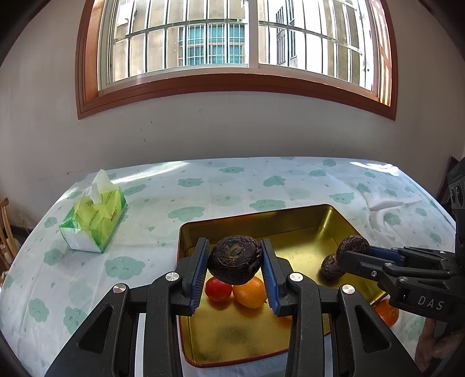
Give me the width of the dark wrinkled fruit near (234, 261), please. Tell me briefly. It measures about 3.1 centimeters.
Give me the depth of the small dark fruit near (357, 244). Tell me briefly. It's about 13.2 centimeters away.
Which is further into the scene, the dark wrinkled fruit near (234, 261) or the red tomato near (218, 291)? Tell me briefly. The red tomato, by depth.
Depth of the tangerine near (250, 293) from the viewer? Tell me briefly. It's roughly 16.5 centimeters from the lens.
